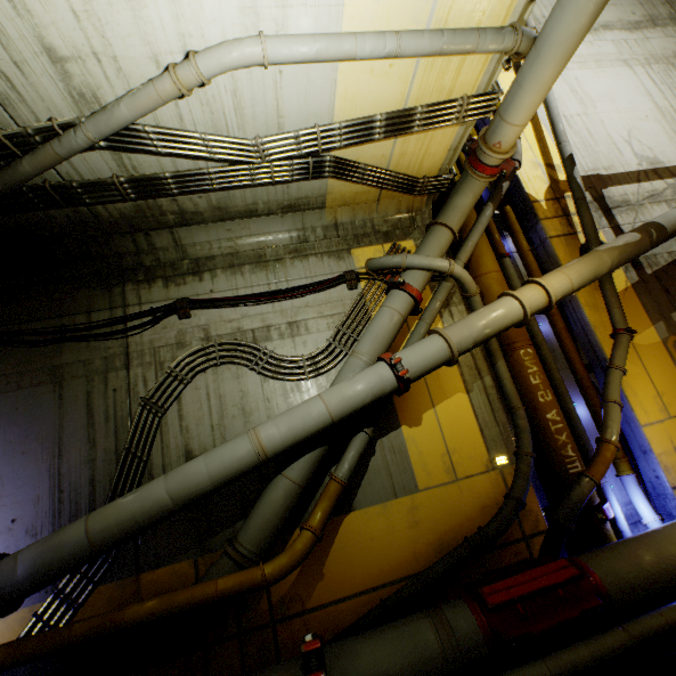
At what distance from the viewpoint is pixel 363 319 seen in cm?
659

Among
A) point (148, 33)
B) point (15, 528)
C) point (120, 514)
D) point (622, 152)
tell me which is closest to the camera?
point (148, 33)

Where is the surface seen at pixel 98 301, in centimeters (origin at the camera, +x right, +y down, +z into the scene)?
(-408, -63, 631)

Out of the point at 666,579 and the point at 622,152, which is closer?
the point at 666,579

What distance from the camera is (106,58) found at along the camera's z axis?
378cm

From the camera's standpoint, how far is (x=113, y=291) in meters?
6.40

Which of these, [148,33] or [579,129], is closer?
[148,33]

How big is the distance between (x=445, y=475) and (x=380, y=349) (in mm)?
2308

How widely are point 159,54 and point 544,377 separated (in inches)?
280

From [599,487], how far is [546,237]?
4.99 m

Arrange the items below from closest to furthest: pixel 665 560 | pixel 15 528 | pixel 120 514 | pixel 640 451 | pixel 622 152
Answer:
1. pixel 120 514
2. pixel 665 560
3. pixel 15 528
4. pixel 640 451
5. pixel 622 152

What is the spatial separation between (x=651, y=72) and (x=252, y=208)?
476 inches

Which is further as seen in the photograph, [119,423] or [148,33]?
[119,423]

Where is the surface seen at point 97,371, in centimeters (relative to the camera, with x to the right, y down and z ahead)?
(-384, 52, 594)

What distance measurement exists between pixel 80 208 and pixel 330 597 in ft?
22.2

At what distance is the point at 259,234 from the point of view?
22.7 feet

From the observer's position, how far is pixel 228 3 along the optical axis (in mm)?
3556

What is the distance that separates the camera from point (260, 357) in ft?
20.3

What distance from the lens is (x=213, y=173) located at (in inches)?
211

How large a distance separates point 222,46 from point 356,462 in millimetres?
5215

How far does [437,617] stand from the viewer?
4.35 m

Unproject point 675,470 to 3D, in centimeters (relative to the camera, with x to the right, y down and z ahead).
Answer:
(588, 229, 627)

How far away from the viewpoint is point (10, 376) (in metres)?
5.80
